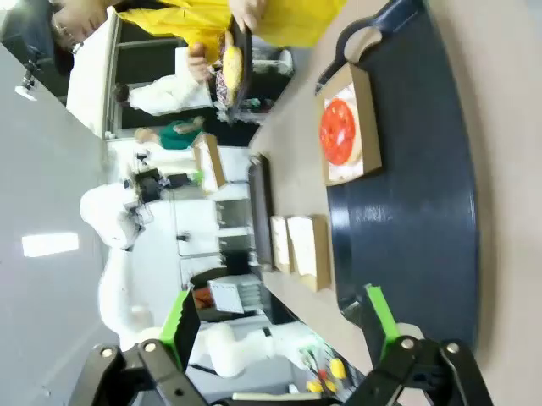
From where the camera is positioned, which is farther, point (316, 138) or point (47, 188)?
point (47, 188)

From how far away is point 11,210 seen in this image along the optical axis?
1848 millimetres

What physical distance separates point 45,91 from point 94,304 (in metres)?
2.61

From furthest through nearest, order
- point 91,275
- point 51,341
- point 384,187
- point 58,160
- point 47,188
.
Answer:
1. point 91,275
2. point 58,160
3. point 47,188
4. point 51,341
5. point 384,187

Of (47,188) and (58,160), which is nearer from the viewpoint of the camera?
(47,188)

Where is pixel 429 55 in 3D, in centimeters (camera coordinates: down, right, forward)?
(-15.8, 16.0, 25.5)

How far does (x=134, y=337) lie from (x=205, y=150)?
63.5 centimetres

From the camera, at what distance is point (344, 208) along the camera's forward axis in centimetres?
47.2

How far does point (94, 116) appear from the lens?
3.97m

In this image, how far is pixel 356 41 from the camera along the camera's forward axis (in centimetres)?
37.5

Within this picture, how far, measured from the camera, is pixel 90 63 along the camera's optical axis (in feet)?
12.78

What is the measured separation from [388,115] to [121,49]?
5448mm

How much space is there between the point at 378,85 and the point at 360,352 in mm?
416

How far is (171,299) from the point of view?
14.602 feet

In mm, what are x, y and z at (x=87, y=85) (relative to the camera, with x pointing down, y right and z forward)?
(-1967, -2876, 3907)

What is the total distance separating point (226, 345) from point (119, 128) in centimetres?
465.8

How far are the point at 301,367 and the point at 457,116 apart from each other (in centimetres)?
107.1

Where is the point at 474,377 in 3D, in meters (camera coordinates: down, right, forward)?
(0.050, 0.061, 0.068)

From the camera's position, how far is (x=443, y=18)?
0.745 ft

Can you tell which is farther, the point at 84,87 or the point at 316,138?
the point at 84,87

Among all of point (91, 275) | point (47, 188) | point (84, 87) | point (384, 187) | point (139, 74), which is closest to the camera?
point (384, 187)

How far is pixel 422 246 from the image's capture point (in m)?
0.31

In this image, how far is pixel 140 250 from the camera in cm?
439.5
